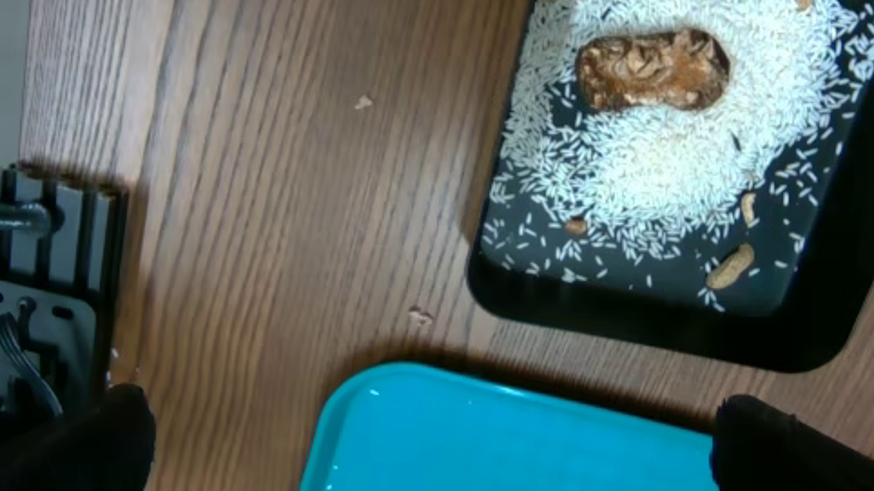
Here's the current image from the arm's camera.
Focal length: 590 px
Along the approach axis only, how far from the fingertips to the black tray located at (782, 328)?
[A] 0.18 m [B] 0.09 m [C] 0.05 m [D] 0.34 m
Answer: A
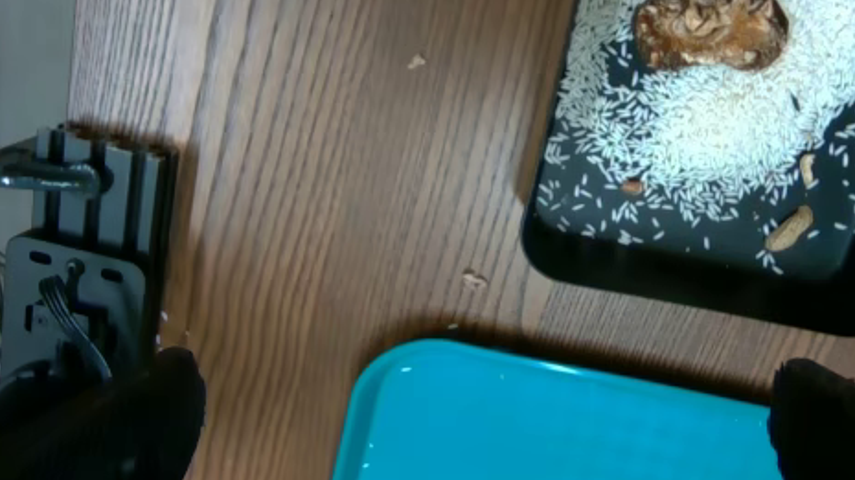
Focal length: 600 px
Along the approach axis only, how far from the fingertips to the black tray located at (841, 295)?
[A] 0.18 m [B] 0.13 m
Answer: A
